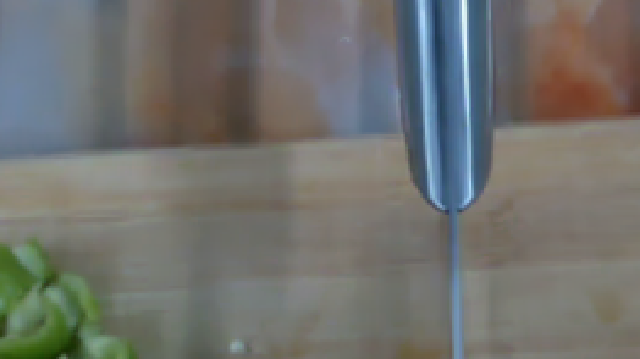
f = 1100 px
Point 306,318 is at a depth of 31 centimetres.
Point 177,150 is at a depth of 33 centimetres.
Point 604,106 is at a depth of 32 centimetres.
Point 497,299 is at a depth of 30 centimetres.
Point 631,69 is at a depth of 32 centimetres.
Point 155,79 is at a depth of 34 centimetres.
